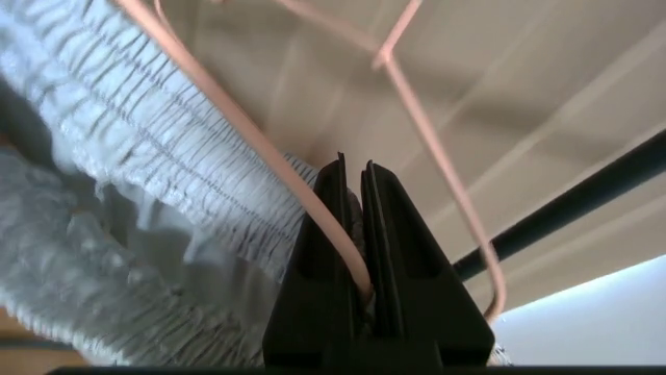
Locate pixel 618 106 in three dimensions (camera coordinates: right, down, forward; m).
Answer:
(0.419, -0.121, 0.489)

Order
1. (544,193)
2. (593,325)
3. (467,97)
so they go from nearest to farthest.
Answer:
(467,97) < (544,193) < (593,325)

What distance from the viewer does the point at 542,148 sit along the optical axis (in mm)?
560

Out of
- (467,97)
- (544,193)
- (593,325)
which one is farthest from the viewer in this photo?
(593,325)

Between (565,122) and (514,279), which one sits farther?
(514,279)

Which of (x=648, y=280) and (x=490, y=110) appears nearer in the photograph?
(x=490, y=110)

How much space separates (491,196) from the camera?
0.66m

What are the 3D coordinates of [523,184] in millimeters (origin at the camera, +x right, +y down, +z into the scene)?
(366, -9, 641)

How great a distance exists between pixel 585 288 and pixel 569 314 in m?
0.09

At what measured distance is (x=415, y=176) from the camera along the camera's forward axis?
60.2cm

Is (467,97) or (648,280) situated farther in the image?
(648,280)

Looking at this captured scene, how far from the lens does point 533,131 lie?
525 millimetres

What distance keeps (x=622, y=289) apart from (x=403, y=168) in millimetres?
786

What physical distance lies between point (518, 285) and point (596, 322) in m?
0.22

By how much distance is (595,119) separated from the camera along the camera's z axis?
509 mm

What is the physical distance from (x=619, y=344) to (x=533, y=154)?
691 mm

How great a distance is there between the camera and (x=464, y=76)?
446 mm

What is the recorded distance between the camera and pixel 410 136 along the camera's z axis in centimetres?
52.9

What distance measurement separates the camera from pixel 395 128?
517 millimetres

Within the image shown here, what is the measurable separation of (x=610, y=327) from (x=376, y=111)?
930 mm

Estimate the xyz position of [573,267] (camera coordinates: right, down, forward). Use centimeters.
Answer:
(65.1, 20.8, 90.2)

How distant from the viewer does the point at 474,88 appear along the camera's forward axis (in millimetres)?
459

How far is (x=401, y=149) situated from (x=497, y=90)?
162 mm
